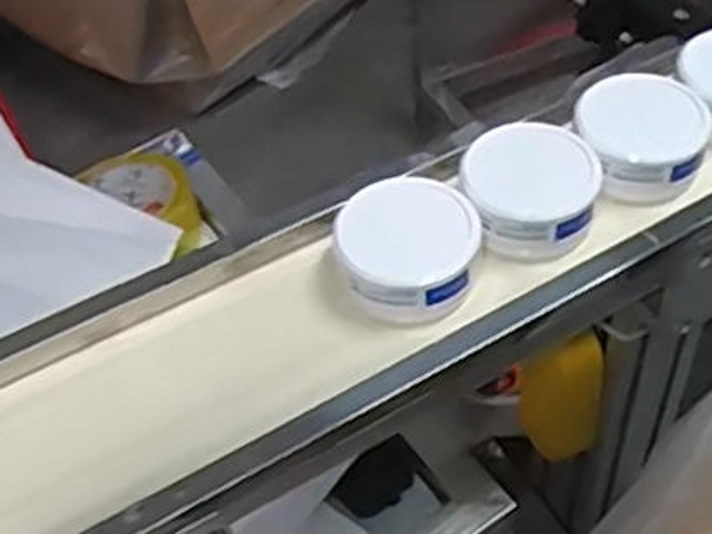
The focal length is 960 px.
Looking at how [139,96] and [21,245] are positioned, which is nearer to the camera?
[21,245]

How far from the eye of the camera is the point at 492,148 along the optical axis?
0.522m

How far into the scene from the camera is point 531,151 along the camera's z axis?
512 millimetres

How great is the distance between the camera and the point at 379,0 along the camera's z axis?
1.615 metres

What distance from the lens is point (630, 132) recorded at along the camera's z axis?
0.542 meters

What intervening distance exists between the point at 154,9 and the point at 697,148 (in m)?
1.007

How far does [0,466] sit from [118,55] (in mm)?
1146

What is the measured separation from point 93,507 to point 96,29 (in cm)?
122.9

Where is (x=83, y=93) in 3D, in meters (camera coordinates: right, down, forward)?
(-0.434, -0.278, 1.548)

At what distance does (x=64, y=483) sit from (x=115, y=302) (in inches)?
3.69

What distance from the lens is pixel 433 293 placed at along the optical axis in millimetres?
478

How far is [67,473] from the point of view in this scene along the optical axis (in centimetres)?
47.0

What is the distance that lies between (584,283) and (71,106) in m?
1.246

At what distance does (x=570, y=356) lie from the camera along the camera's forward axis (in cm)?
66.2

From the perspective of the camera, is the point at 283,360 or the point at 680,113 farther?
the point at 680,113

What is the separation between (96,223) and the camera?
74.9cm

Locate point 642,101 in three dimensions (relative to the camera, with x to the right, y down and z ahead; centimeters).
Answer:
(16.6, -9.5, 54.2)

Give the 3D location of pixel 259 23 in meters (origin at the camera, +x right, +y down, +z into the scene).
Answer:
(-0.148, -0.378, 1.481)

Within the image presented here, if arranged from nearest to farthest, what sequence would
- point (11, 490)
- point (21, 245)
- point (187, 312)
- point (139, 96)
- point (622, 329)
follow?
point (11, 490)
point (187, 312)
point (622, 329)
point (21, 245)
point (139, 96)

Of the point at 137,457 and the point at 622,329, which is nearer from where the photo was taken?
the point at 137,457

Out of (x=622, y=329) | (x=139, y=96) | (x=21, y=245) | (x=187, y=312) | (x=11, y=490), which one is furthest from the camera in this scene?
(x=139, y=96)

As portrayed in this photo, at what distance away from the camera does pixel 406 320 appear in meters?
0.492

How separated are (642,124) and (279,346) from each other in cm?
24.3
